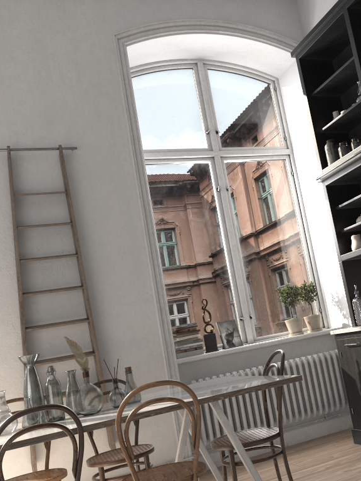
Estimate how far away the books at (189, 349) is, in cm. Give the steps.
Edges: (175, 349), (203, 347)
Actual span ≈ 25.1 cm
Span in the image = √((203 − 175)² + (349 − 347)²) = 28 px
Focal length ≈ 560 px
Distance = focal length × actual span ÷ span in the image = 560 × 25.1 ÷ 28 = 502.0 cm
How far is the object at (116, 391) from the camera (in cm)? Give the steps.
Edges: (105, 361), (111, 404)
Actual span ≈ 25.6 cm
Span in the image = √((111 − 105)² + (404 − 361)²) = 43 px
Distance = focal length × actual span ÷ span in the image = 560 × 25.6 ÷ 43 = 333.4 cm
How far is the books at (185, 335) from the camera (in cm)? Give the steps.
Edges: (172, 335), (200, 335)
Actual span ≈ 24.3 cm
Span in the image = 200 − 172 = 28 px
Distance = focal length × actual span ÷ span in the image = 560 × 24.3 ÷ 28 = 486.0 cm
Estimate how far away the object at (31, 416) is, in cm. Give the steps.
Edges: (30, 396), (28, 426)
Actual span ≈ 16.4 cm
Span in the image = √((30 − 28)² + (426 − 396)²) = 30 px
Distance = focal length × actual span ÷ span in the image = 560 × 16.4 ÷ 30 = 306.1 cm
